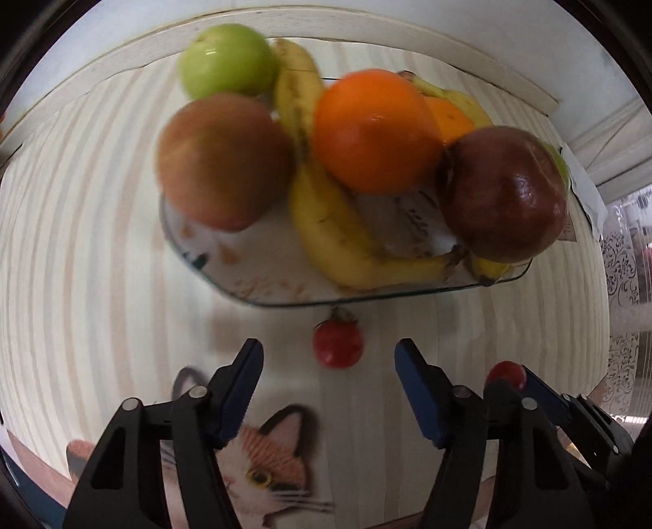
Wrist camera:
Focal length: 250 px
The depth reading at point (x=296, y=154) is 4.3 in.
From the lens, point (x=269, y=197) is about 4.1 in away.
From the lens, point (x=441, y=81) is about 8.1 in away.
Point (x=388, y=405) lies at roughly 5.5 in from the camera.
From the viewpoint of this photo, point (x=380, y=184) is 3.7 in away.
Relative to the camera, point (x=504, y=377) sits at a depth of 4.4 in.
